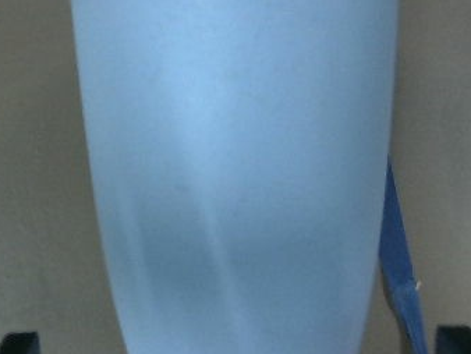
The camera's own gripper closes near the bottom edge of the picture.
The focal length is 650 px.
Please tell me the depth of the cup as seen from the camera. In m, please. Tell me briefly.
It's about 0.127 m away.
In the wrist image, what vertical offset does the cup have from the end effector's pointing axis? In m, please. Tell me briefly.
Should be 0.063 m up.
